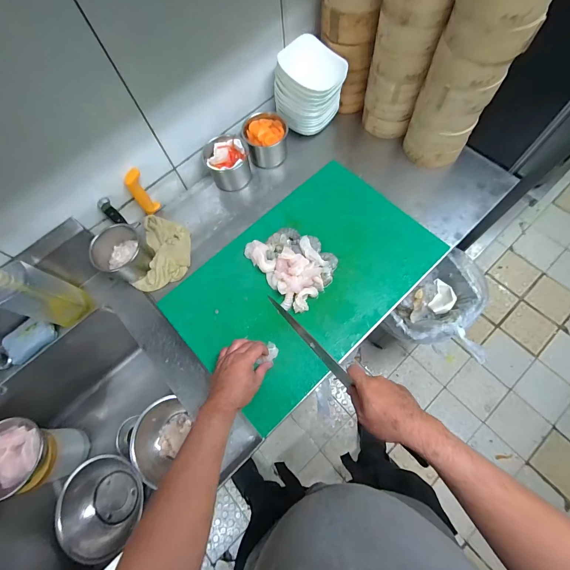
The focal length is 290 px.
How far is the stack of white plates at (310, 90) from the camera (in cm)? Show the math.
Edge pixels: (310, 33), (310, 136)
Real size ~ 28.6 cm
Apparent size = 136 - 33 = 103 px
Distance from the camera = focal length * real size / apparent size = 290 * 28.6 / 103 = 80.5 cm
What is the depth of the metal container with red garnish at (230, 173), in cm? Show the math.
Edge pixels: (216, 137), (239, 190)
Real size ~ 16.6 cm
Apparent size = sqrt((239 - 216)**2 + (190 - 137)**2) = 58 px
Distance from the camera = focal length * real size / apparent size = 290 * 16.6 / 58 = 83.0 cm
